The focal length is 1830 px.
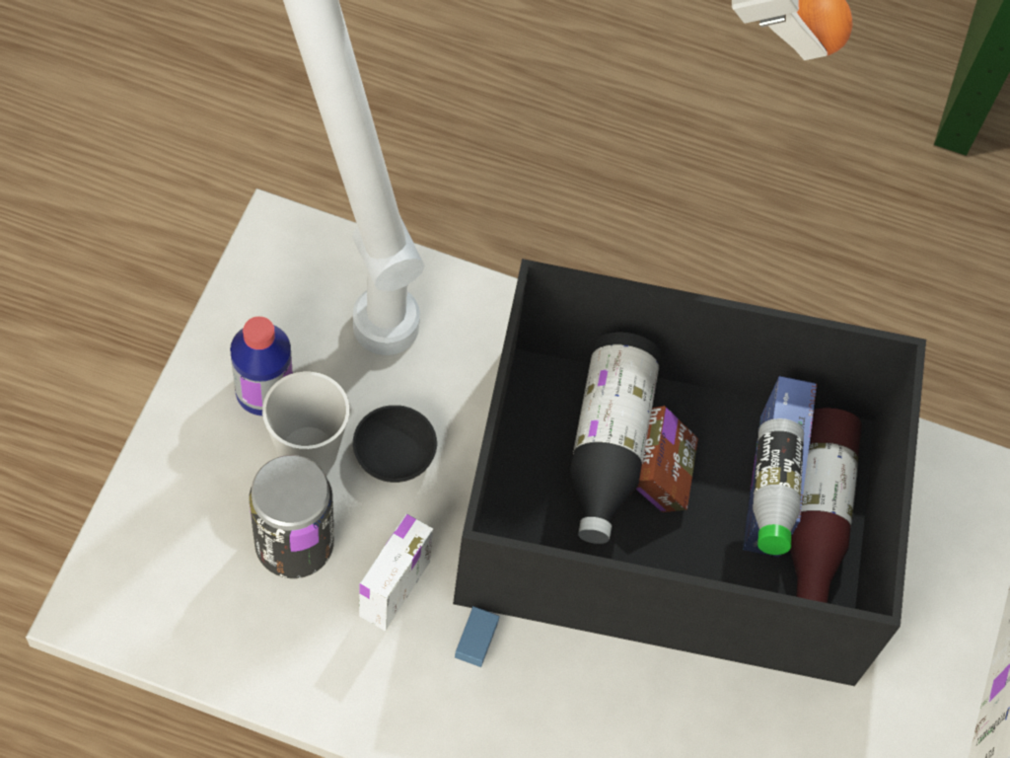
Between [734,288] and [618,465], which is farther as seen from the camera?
[734,288]

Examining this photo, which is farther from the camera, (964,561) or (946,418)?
(946,418)

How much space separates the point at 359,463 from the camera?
183.0 cm

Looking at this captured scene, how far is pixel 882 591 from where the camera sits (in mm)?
1707

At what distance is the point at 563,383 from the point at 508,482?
129mm

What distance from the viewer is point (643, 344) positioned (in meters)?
1.819

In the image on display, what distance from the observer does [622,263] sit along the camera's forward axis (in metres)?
2.825

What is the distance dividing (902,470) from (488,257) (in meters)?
1.191

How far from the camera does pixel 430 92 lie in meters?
2.948

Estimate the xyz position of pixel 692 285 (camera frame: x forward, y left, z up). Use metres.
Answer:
(2.815, -0.288, 0.143)

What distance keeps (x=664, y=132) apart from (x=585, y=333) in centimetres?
113.9

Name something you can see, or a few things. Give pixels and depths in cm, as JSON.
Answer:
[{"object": "block", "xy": [476, 637], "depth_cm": 176.2}, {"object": "cup", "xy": [307, 416], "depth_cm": 185.4}]

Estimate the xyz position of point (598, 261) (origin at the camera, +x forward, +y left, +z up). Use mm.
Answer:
(2823, -144, 181)

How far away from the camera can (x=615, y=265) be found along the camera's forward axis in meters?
2.822

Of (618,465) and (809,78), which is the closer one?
(618,465)

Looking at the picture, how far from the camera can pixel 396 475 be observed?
1.850 m

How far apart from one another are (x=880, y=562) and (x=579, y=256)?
45.91 inches

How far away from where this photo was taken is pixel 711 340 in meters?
1.839
